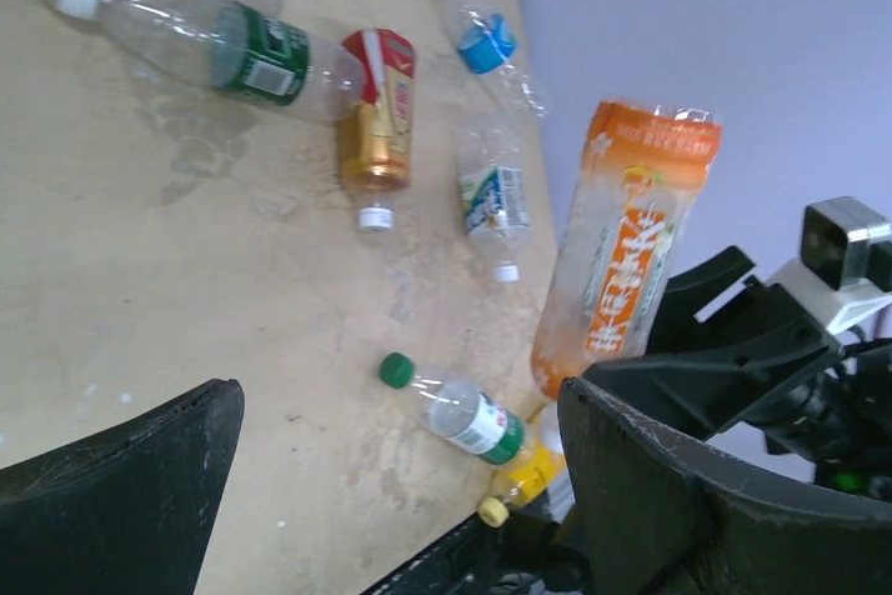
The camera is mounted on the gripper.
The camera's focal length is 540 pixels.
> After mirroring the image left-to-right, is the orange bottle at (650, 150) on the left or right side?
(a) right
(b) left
b
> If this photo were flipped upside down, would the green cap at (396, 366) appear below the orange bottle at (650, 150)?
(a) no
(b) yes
a
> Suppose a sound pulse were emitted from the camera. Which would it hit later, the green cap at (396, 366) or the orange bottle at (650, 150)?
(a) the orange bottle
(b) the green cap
b
